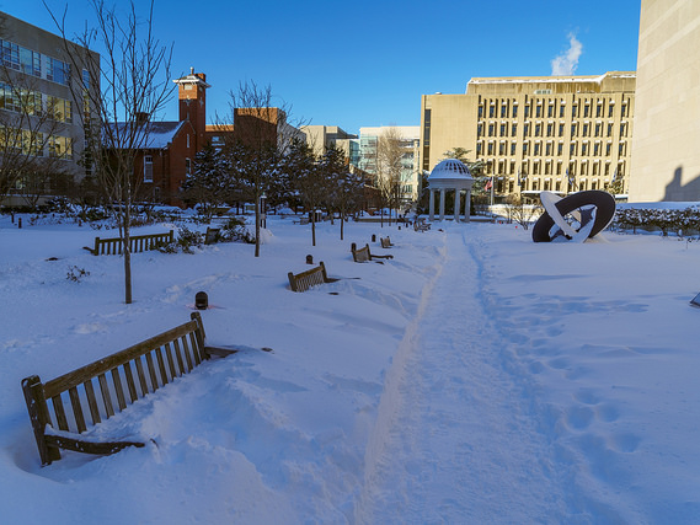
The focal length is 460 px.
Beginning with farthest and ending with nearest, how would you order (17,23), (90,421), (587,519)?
1. (17,23)
2. (90,421)
3. (587,519)

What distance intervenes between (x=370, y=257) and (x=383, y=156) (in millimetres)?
64229

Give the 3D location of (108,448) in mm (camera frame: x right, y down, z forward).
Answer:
(-1661, 1277, 3109)

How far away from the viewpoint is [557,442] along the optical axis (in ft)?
13.1

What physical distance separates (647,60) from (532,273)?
37.5 meters

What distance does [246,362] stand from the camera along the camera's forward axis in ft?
16.2

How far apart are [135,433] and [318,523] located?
1.50 metres

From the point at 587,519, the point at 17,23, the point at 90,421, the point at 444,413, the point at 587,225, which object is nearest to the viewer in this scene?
the point at 587,519

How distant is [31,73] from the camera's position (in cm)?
3654

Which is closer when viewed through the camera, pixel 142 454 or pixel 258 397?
pixel 142 454

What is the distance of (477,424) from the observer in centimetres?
434

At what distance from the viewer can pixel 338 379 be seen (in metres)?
4.99

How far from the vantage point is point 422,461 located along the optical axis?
3741 millimetres

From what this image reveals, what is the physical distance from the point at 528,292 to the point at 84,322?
8.71m

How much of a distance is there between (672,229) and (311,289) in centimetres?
2289

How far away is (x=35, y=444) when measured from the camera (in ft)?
10.8

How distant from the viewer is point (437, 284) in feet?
39.9

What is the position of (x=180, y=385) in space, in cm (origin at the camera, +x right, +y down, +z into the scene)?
(-167, 121, 446)

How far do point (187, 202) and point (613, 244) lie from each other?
38606 mm

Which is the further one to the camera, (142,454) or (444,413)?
(444,413)

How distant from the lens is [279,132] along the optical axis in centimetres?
1682

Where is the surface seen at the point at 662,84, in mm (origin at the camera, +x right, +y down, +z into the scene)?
(24832, -14205, 36562)

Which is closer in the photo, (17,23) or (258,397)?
(258,397)
